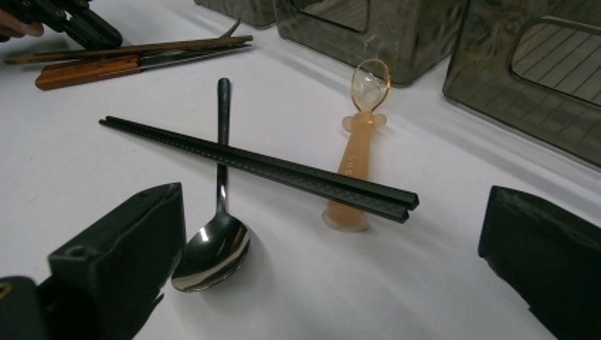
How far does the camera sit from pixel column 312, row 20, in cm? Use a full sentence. The camera is separated from pixel column 312, row 20 by 24.7 centimetres.
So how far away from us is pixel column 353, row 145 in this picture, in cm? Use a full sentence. The estimated depth of pixel column 353, row 145 from the camera is 17.5 centimetres.
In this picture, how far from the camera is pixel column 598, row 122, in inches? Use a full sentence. The camera is separated from pixel column 598, row 122 by 5.7 inches.
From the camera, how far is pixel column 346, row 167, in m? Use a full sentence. Relative to the camera, pixel column 346, row 167 sits at a depth of 0.162 metres.
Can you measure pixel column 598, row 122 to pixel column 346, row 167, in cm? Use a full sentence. Going straight from pixel column 598, row 122 to pixel column 346, row 167 covers 12.1 centimetres.
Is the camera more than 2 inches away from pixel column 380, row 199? yep
